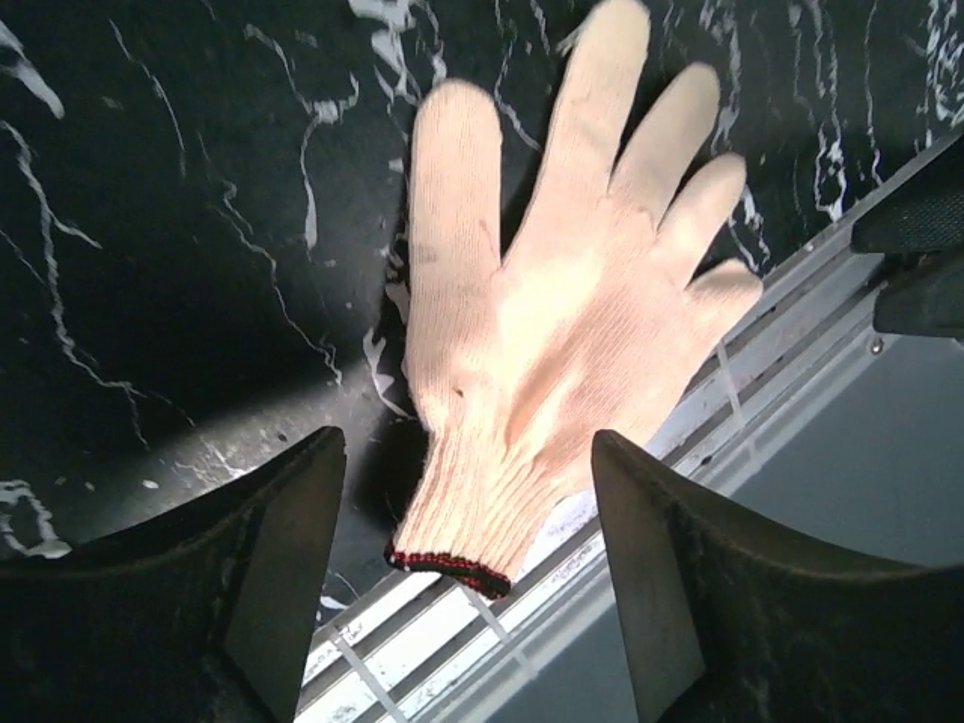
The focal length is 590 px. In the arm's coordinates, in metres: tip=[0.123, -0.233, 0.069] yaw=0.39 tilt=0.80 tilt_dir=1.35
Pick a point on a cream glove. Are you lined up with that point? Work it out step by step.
Cream glove: at (577, 335)
Going straight down, the gripper lands at: (378, 385)
Gap right in the picture ~ 0.074 m
Gap up in the picture ~ 0.013 m
Picture right, in the arm's axes = (cos(yaw), sin(yaw)) = (cos(0.39), sin(0.39)) = (0.925, 0.380)
Picture up, in the arm's axes = (-sin(yaw), cos(yaw)) = (-0.380, 0.925)
Move = gap right * picture right + gap up * picture up = 0.074 * (0.925, 0.380) + 0.013 * (-0.380, 0.925) = (0.064, 0.040) m
Target = tip + move = (0.123, -0.233) + (0.064, 0.040) = (0.187, -0.193) m
Distance to move = sqrt(0.064**2 + 0.040**2) = 0.075 m
Lined up (within 0.02 m)? 0.075 >= 0.02, so no
